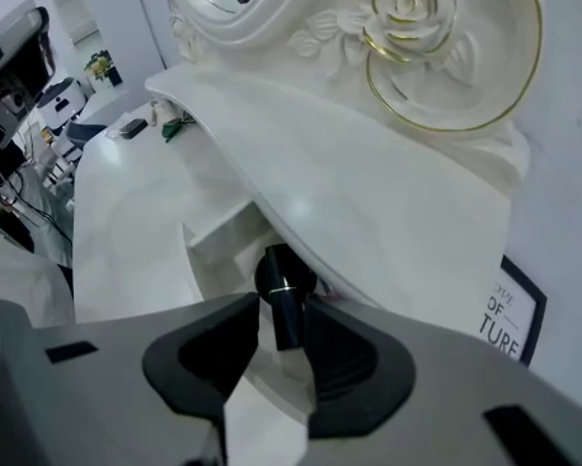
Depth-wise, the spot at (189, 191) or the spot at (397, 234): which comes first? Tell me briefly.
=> Closer: the spot at (397, 234)
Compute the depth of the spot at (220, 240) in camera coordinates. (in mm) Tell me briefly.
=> 155 millimeters, roughly.
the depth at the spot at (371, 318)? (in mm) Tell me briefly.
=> That's 78 millimeters.
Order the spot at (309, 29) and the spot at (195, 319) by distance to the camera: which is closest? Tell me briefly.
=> The spot at (195, 319) is nearer the lens.
